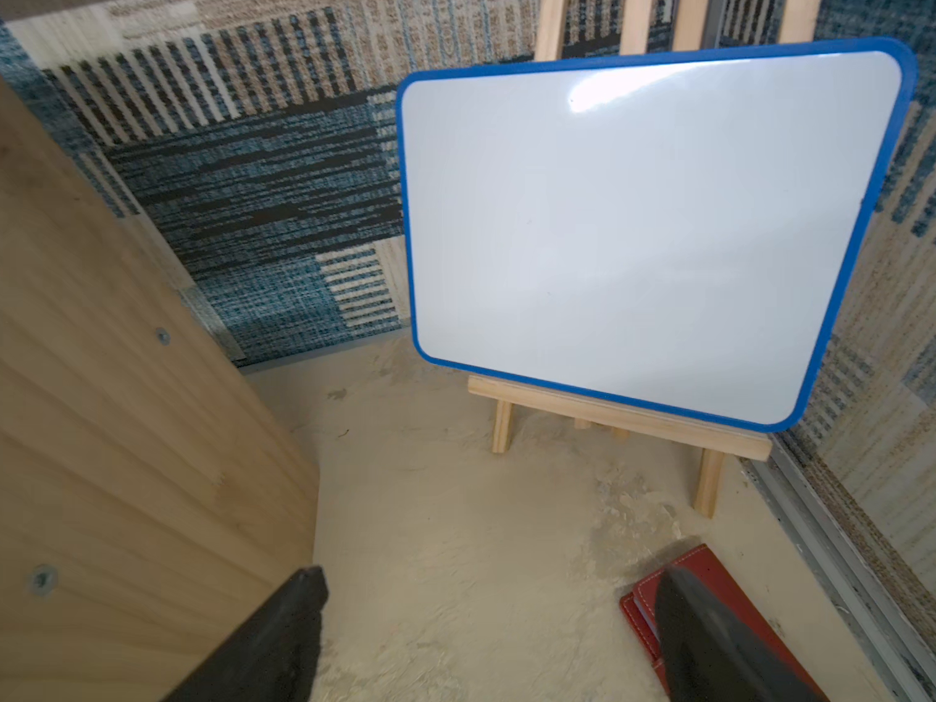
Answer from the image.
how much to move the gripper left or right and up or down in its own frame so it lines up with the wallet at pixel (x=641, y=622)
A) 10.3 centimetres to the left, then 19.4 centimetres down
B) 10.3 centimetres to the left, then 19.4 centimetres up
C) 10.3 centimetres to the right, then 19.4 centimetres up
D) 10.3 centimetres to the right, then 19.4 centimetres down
D)
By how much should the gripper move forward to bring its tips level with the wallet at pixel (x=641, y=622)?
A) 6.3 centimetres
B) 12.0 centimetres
B)
